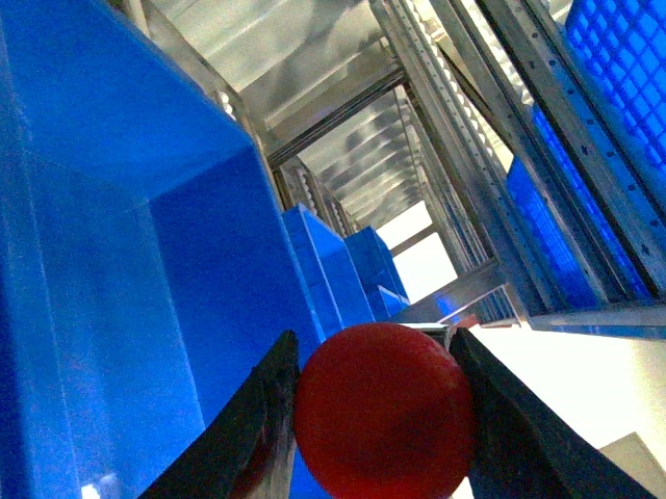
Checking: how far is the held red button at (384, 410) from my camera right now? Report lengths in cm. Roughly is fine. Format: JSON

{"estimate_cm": 8}

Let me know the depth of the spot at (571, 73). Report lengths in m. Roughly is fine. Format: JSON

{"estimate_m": 0.46}

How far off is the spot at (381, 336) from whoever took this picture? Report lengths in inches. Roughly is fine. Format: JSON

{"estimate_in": 3}

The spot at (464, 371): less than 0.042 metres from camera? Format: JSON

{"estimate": false}

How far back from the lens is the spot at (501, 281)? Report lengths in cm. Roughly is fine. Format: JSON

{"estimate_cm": 102}

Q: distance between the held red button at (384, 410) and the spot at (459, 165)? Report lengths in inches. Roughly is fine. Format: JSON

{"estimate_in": 43}

